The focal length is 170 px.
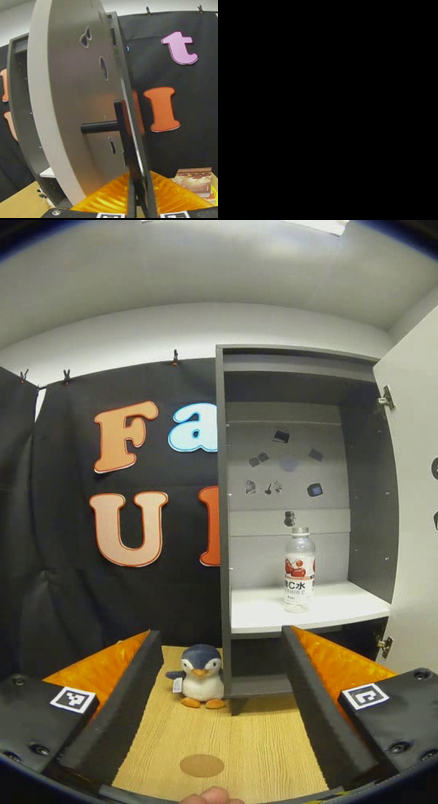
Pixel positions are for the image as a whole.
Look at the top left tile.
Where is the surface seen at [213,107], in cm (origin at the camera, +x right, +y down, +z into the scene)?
(59.9, -1.9, 82.4)

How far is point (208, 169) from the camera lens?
62.2cm

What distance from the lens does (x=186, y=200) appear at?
83 mm

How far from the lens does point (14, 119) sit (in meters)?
0.508

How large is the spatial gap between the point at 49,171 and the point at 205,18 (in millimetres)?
1340

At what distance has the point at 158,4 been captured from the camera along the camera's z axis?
0.972 meters

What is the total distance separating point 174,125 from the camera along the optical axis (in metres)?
0.902

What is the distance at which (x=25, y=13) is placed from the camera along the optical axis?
3.440 feet

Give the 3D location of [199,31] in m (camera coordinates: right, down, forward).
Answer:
(0.552, -0.580, 0.834)

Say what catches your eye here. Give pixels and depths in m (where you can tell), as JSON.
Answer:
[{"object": "black door handle", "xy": [125, 135]}, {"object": "small brown box", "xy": [195, 180], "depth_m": 0.565}]

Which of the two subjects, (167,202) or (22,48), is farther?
(22,48)

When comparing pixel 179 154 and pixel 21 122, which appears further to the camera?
pixel 179 154

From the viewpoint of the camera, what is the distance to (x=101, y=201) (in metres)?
0.094

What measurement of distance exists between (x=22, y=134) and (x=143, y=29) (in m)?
0.953

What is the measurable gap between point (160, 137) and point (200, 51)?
64.9 centimetres

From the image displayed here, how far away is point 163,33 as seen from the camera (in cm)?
90.7

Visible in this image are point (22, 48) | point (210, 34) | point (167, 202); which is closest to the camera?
point (167, 202)

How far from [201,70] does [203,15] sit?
0.491 m
